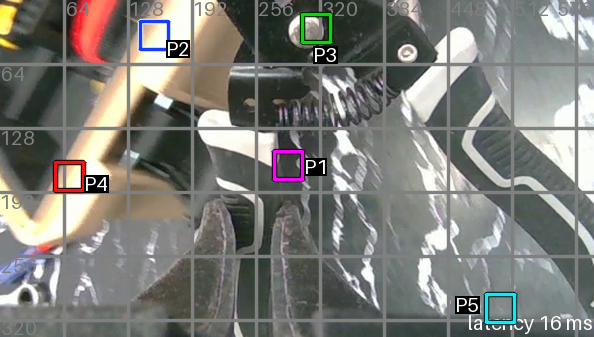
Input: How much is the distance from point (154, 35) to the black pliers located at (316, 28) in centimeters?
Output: 16.3 cm
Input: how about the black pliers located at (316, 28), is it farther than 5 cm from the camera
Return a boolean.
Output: true
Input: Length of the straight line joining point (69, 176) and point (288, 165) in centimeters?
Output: 18.2 cm
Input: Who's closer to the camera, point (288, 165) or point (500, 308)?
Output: point (500, 308)
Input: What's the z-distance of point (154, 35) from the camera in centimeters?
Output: 25.4 cm
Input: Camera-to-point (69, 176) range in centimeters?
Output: 27.1 cm
